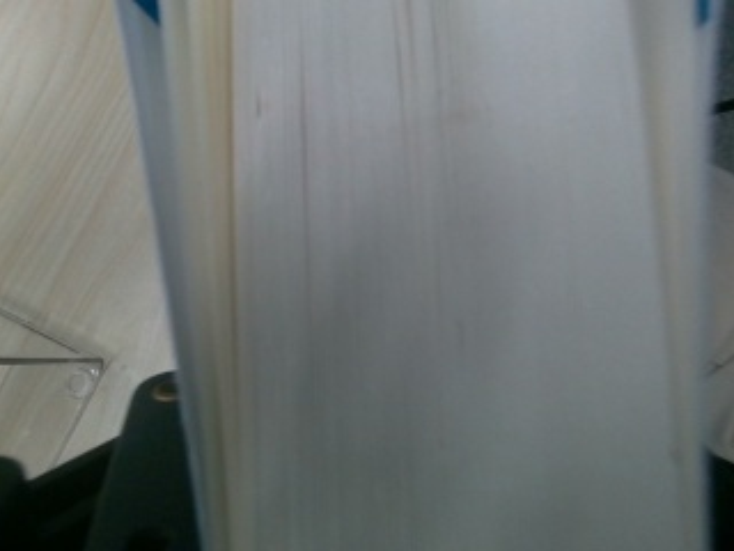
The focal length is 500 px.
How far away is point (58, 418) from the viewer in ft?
0.823

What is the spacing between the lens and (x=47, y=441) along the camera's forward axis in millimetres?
248

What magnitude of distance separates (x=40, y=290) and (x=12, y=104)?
0.116m

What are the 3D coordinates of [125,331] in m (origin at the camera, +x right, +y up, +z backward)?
(-0.133, -0.031, -0.263)

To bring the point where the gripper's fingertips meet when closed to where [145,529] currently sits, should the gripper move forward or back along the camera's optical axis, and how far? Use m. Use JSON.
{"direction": "back", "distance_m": 0.059}

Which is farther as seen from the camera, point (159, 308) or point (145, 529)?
point (159, 308)

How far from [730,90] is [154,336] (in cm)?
134.5

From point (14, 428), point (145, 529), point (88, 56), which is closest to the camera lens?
point (145, 529)

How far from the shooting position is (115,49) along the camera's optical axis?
0.291 m

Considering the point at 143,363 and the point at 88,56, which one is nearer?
the point at 143,363

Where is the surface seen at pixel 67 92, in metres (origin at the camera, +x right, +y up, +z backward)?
(-0.180, 0.110, -0.283)

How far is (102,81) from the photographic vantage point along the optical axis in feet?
0.940

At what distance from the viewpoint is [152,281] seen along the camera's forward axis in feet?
0.882

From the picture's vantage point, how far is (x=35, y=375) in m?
0.253

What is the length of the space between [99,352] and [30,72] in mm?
177

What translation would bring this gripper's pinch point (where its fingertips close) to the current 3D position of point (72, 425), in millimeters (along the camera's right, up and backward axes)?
(-156, -73, -137)

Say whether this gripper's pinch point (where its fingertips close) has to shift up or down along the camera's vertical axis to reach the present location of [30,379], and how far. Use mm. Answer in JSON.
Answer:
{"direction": "down", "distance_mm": 49}

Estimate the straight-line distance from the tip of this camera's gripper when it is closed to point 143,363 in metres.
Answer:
0.194

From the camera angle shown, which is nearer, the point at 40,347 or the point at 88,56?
the point at 40,347

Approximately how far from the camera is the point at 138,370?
0.852 ft

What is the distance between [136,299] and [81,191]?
0.238ft

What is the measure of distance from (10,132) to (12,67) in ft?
0.138

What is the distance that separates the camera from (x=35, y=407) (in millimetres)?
251

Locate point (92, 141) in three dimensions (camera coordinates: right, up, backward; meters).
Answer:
(-0.162, 0.079, -0.279)

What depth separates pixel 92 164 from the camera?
0.277 m

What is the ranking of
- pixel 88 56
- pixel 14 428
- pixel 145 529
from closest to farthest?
1. pixel 145 529
2. pixel 14 428
3. pixel 88 56

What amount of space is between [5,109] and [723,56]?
54.83 inches
